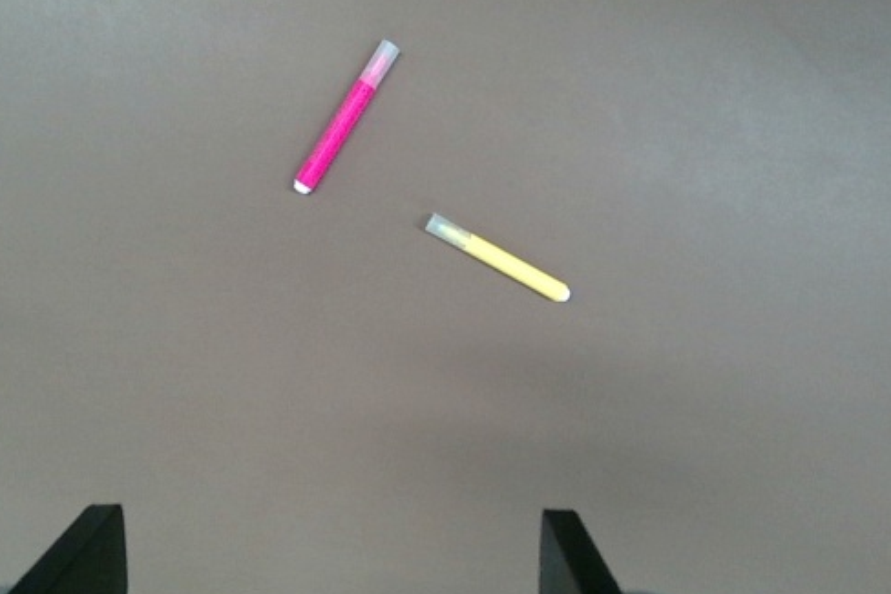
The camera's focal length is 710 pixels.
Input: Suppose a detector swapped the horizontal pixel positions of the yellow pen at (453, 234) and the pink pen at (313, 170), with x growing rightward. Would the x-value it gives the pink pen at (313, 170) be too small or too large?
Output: Too large.
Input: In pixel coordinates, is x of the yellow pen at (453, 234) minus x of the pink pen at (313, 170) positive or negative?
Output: Positive.
